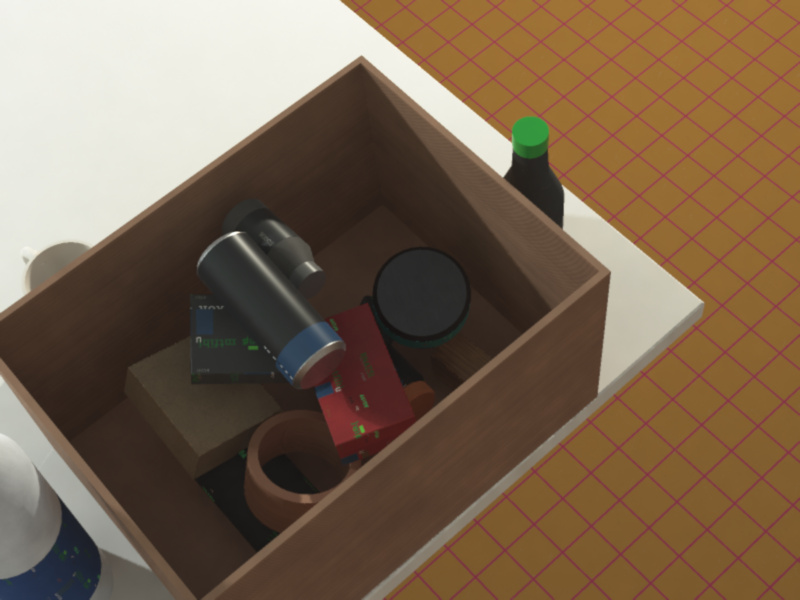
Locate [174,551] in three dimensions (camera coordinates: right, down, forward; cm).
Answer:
(-19.7, 22.0, 119.5)

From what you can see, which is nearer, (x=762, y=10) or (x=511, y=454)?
(x=511, y=454)

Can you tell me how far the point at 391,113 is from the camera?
119.1 centimetres

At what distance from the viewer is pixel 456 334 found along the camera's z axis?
1.236 meters

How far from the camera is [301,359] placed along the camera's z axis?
1054 mm

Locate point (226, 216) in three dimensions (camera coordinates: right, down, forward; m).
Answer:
(-0.146, -0.070, 1.154)

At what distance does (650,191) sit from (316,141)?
1056 millimetres

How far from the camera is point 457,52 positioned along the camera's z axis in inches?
91.50

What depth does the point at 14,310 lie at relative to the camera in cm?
107.6

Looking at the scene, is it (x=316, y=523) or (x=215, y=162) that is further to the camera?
(x=215, y=162)

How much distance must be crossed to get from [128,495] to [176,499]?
0.145 ft

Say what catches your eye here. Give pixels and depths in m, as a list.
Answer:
- can (271, 310): 1.068 m
- box (363, 390): 1.104 m

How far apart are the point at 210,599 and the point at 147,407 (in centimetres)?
24.4

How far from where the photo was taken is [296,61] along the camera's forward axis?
4.808ft

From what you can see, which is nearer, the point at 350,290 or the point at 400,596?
the point at 350,290

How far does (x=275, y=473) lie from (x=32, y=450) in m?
0.258

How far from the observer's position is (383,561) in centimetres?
113.8

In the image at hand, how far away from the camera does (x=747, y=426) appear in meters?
1.942
